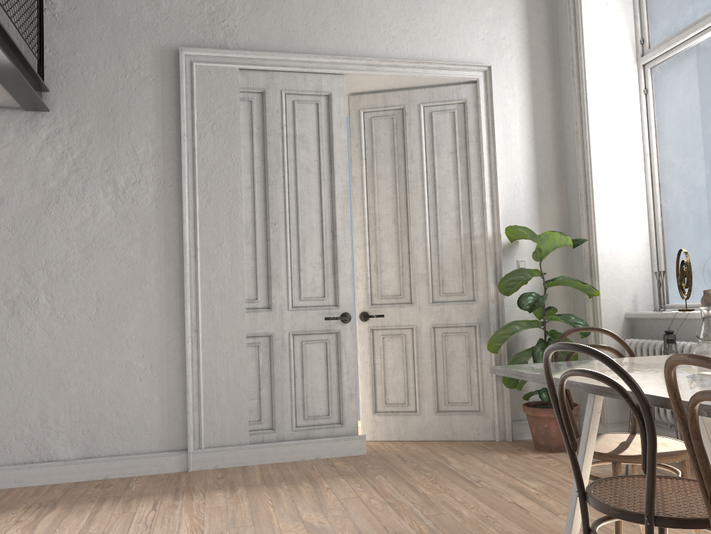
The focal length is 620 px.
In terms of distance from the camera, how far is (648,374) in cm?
209

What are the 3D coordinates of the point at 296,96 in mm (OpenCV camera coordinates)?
(-441, -1307, 4578)

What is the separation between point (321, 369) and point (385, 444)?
2.71 feet

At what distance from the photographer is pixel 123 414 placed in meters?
4.11

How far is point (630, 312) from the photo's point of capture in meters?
4.56

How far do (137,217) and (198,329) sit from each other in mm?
873

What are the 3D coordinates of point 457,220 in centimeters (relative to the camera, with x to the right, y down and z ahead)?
(81, -41, 488)

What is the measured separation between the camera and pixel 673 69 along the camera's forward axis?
14.7ft

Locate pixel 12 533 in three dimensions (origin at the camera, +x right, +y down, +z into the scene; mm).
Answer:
(-1703, 1295, 3054)

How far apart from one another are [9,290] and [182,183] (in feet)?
4.29

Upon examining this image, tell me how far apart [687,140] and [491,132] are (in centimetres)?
138

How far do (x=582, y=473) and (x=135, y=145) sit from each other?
137 inches

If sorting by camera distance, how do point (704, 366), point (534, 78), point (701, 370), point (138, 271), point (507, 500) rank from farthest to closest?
1. point (534, 78)
2. point (138, 271)
3. point (507, 500)
4. point (701, 370)
5. point (704, 366)

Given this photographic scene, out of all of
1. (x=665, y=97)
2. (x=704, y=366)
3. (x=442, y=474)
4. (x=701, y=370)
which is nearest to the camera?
(x=704, y=366)

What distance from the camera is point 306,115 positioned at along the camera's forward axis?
459 cm

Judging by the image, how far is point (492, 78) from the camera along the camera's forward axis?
4855mm

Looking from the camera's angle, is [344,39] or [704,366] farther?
[344,39]

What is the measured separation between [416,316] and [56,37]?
3255 mm

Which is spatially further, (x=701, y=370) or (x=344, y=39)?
(x=344, y=39)

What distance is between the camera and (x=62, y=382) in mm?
4042

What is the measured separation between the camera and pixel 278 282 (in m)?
4.43

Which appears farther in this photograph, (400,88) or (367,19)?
(400,88)

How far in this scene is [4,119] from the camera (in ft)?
13.4
